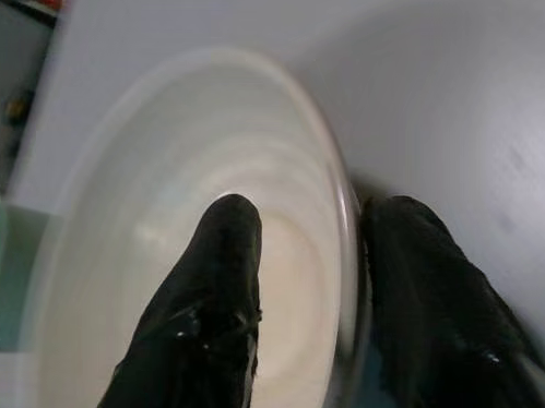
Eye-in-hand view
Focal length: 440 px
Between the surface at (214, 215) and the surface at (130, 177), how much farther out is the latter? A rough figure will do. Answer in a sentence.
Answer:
How much farther the surface at (130, 177) is than the surface at (214, 215) from the camera: 9 cm.
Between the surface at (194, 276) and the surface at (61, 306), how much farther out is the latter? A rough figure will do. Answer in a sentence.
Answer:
How much farther the surface at (61, 306) is than the surface at (194, 276) from the camera: 11 cm.
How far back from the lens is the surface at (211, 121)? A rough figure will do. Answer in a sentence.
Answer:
The camera sees the surface at (211, 121) at a depth of 16 cm.
